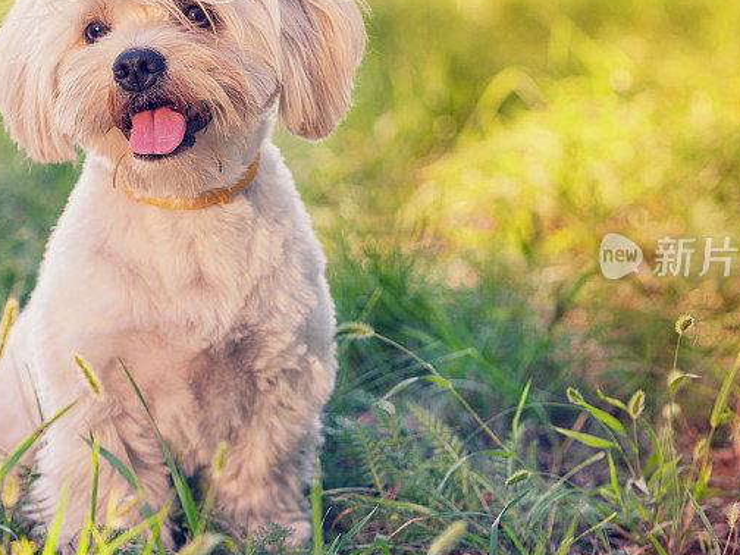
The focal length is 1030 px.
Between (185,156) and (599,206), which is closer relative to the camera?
(185,156)

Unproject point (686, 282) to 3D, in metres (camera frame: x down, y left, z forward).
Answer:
(0.02, -1.04, 3.43)

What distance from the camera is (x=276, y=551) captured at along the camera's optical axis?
2.30 m

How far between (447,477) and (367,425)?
2.52 feet

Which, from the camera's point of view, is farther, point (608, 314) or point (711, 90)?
point (711, 90)

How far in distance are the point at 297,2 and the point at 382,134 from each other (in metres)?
2.38

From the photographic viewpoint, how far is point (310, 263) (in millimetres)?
2342

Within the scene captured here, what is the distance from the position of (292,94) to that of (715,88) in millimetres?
2919

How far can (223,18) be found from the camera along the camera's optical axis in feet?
7.17

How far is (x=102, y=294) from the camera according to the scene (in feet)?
7.07

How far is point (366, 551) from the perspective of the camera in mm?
2053

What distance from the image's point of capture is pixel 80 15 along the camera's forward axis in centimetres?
219

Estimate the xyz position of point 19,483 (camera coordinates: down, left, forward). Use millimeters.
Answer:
(484, 822, 2412)

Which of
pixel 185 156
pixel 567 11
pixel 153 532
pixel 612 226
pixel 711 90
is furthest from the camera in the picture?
pixel 567 11

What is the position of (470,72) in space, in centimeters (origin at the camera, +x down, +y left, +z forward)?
(-103, -50, 517)

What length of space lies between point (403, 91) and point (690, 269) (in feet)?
6.39

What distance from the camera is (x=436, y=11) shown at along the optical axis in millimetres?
6086

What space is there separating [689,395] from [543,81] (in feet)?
7.63

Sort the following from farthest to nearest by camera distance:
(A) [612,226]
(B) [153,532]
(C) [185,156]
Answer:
(A) [612,226]
(C) [185,156]
(B) [153,532]

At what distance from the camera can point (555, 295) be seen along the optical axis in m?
3.33

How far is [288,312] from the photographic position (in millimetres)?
2253

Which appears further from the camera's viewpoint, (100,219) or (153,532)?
(100,219)

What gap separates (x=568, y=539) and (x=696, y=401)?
1.28 meters
